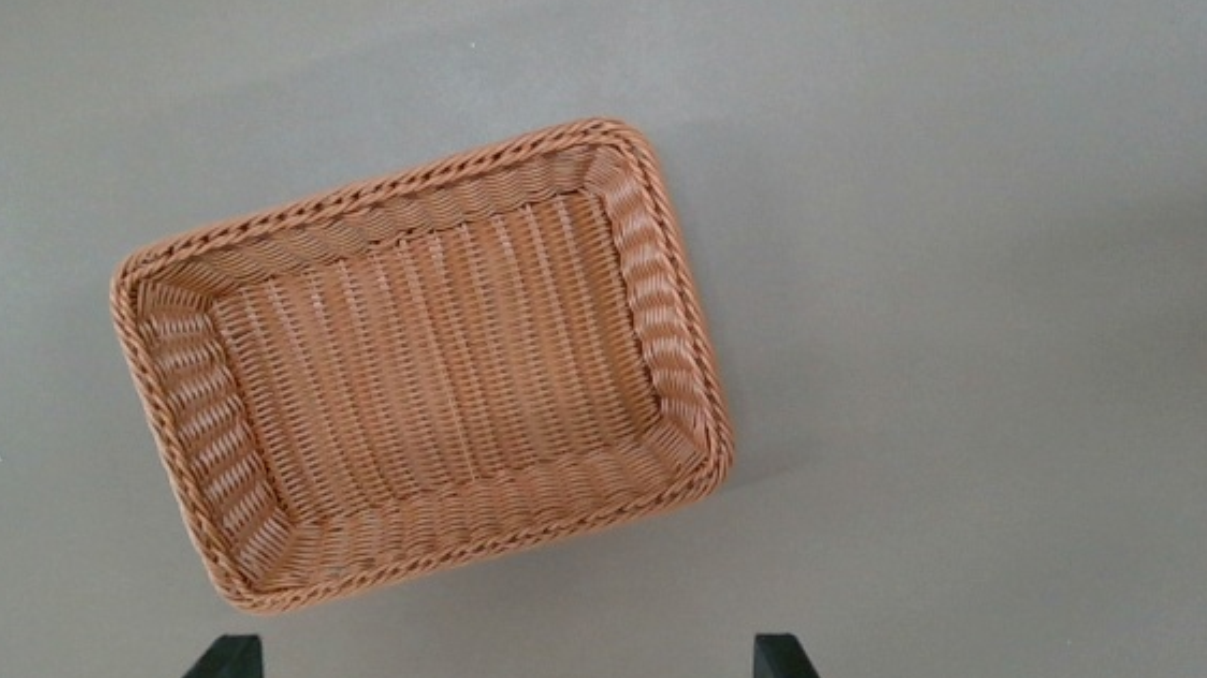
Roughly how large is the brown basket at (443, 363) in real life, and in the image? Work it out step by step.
Actual size ~ 34.0 cm
Opposite edges: (160, 448), (695, 293)
Size in the image = sqrt((695 - 160)**2 + (448 - 293)**2) = 557 px
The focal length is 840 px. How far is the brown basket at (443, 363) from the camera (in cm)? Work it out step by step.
Distance from the camera = focal length * actual size / size in the image = 840 * 34.0 / 557 = 51.3 cm
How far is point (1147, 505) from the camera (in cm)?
58.3
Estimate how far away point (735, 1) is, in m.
0.536
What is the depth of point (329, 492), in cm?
57.3
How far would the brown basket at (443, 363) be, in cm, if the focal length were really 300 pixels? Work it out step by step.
Distance from the camera = focal length * actual size / size in the image = 300 * 34.0 / 557 = 18.3 cm
